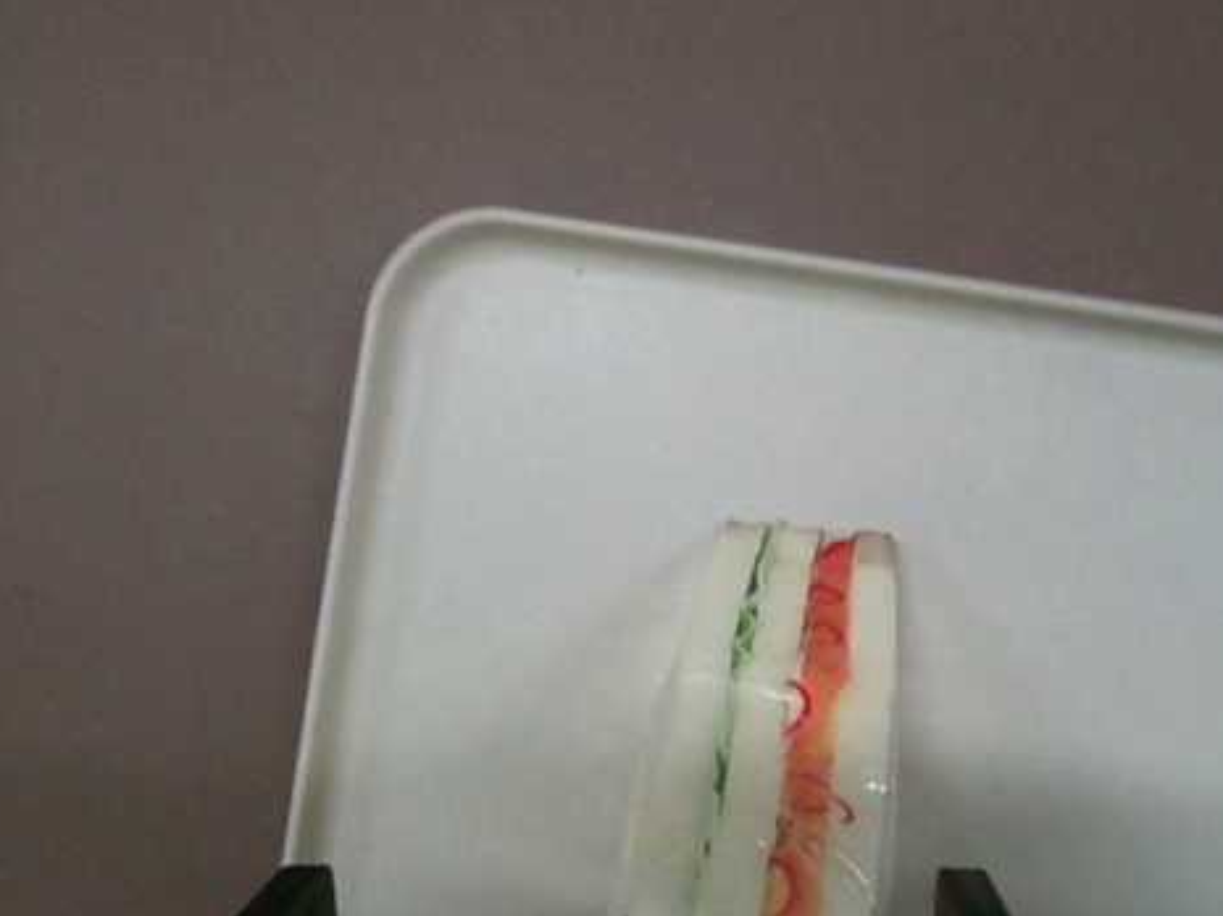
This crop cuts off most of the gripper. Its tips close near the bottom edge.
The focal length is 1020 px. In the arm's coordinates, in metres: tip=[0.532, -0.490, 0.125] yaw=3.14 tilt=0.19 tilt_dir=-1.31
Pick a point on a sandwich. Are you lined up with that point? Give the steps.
Sandwich: pixel (761, 833)
Spot straight below the gripper: (670, 818)
Error right in the image ≈ 0.019 m
Error up in the image ≈ -0.003 m
Image right, in the arm's axes = (cos(yaw), sin(yaw)) = (cos(3.14), sin(3.14)) = (-1.000, 0.002)
Image up, in the arm's axes = (-sin(yaw), cos(yaw)) = (-0.002, -1.000)
Move = error right × image right + error up × image up = 0.019 × (-1.000, 0.002) + (-0.003) × (-0.002, -1.000) = (-0.019, 0.003) m
Goal = tip + move = (0.532, -0.490) + (-0.019, 0.003) = (0.513, -0.487) m
Distance to move = √((-0.019)² + 0.003²) = 0.019 m
Lined up (within 0.02 m)? 0.019 < 0.02, so yes
